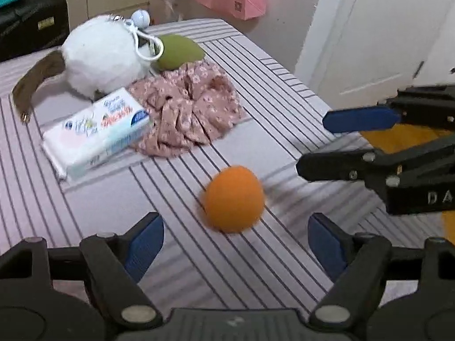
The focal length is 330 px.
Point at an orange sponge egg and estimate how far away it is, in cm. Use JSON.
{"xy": [233, 198], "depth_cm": 20.8}
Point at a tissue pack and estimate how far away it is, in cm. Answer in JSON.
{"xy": [97, 134], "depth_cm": 22.9}
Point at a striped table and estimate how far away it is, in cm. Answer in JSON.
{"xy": [9, 152], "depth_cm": 22.6}
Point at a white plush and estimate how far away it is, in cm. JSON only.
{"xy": [100, 59], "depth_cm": 24.9}
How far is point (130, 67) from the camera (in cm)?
26.4
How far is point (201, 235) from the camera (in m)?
0.216
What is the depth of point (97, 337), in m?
0.051
